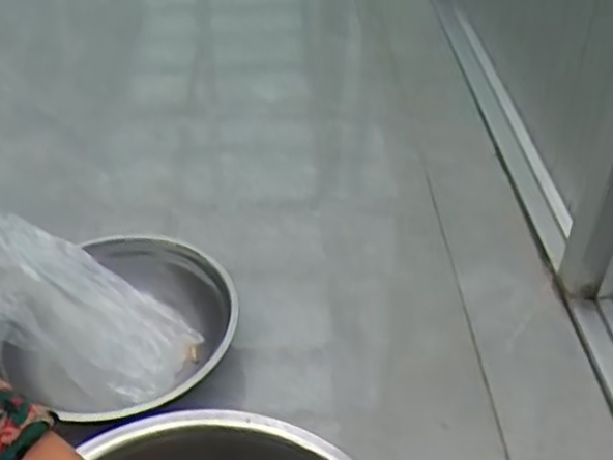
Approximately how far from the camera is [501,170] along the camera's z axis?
1.156 metres

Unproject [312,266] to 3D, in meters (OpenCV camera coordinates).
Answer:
(0.007, 0.049, 0.957)

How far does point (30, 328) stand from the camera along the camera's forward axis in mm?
749

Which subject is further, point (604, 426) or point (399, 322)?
point (399, 322)

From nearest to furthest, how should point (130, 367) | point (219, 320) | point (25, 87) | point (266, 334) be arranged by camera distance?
point (130, 367) < point (219, 320) < point (266, 334) < point (25, 87)

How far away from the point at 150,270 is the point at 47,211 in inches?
13.23

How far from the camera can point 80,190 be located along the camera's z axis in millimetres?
1117

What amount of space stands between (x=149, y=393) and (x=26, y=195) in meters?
0.529

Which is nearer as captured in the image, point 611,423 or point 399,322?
point 611,423

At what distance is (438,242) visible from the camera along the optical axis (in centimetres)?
94.5

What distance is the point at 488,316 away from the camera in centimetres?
89.8

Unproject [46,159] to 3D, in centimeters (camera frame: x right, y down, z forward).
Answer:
(-41.3, -11.2, 114.4)

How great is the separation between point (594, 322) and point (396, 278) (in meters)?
0.236

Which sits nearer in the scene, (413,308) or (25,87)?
(413,308)

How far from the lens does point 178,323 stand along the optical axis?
81.1 cm

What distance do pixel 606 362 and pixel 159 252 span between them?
0.525 metres

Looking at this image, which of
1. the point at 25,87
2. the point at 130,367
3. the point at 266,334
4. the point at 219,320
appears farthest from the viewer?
the point at 25,87

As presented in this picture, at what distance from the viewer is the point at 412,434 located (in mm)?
726

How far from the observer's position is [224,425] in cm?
62.9

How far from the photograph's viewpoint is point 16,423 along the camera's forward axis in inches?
13.13

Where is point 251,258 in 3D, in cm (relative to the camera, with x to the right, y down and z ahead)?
(-7.9, 4.1, 103.4)

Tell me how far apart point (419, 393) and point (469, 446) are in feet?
0.245

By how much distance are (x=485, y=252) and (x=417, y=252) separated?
0.287 feet
